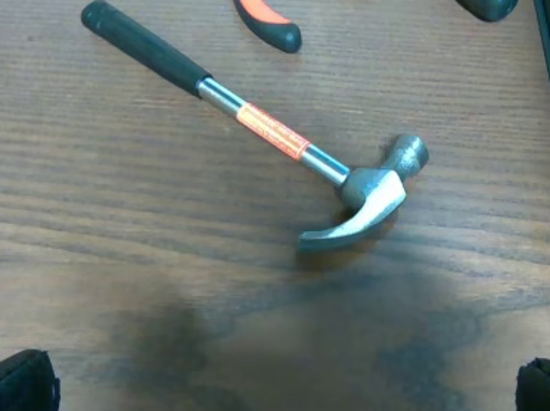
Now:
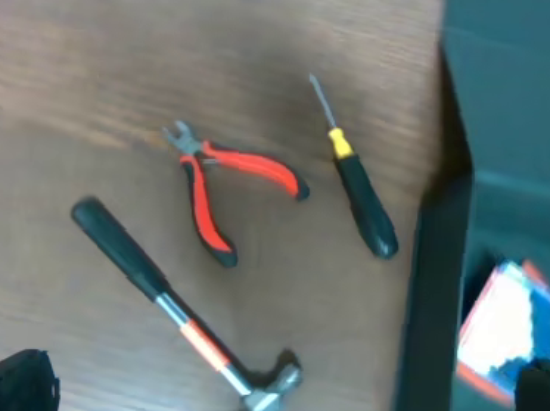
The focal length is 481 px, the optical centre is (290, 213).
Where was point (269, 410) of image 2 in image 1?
[386, 196]
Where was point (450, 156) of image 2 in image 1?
out of view
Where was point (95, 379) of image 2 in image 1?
[123, 198]
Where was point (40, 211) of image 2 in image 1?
[44, 30]
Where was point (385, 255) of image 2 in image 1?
[502, 6]
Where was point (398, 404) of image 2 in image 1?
out of view
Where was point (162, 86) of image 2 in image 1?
out of view
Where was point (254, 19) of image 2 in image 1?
out of view
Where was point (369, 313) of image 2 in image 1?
[497, 82]
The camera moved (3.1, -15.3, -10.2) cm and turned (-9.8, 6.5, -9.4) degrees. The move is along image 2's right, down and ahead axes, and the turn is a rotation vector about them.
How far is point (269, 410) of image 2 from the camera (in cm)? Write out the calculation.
Match in image 1: (386, 196)
Lens distortion: small
With the camera's turn undone = (386, 196) rotated by (9.8, -6.5, 9.4) degrees = (340, 125)
Disparity in y = 125 − 410 = -285 px
Pixels from centre = 125 − 213 = -88 px
Depth = (focal length × move down − pixels from centre × move ahead) / disparity = (481 × (-15.3) − (-88) × (-10.2)) / (-285) = (-7359.3 − 897.6) / (-285) = -8256.9 / (-285) = 29.0 cm
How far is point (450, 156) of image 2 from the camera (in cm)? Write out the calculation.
Match in image 1: out of view, so can't triangulate
Estimated depth ≈ 36.8 cm
